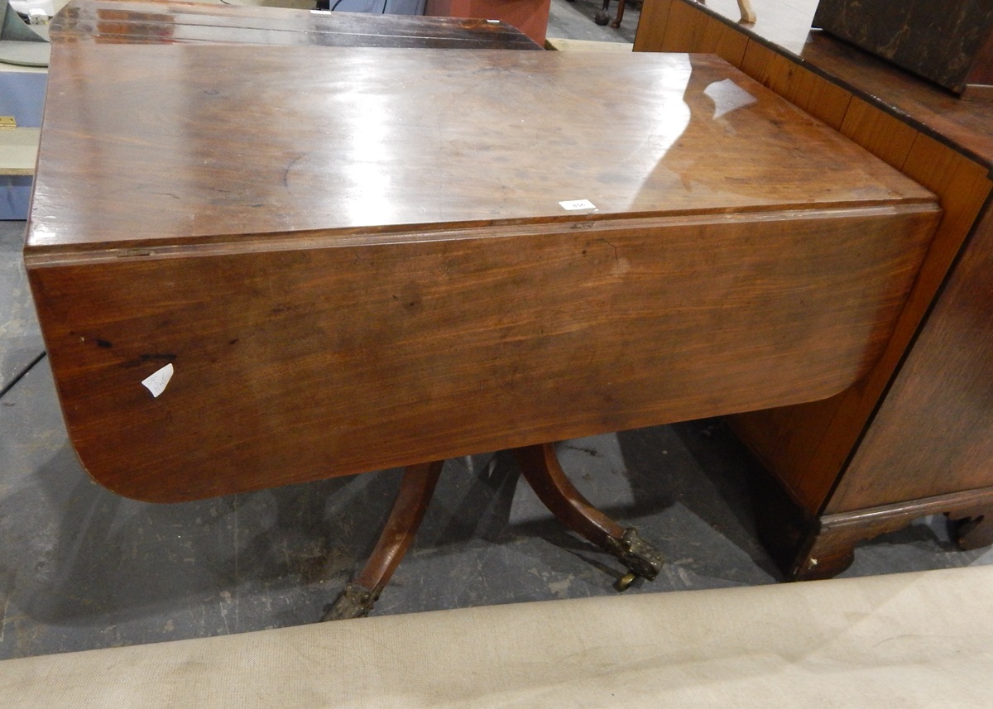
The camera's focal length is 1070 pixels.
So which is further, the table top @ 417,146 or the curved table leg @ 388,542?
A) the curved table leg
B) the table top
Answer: A
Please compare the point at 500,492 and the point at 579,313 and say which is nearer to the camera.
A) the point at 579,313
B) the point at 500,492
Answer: A
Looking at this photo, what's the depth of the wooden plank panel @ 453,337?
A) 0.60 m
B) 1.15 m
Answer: B
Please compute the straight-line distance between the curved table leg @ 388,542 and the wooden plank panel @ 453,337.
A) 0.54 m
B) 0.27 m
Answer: A
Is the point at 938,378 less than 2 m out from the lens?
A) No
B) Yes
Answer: B
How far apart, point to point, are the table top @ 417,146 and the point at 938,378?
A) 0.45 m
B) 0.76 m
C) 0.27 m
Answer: B
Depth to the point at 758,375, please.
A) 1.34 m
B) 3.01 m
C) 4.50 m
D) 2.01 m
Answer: A
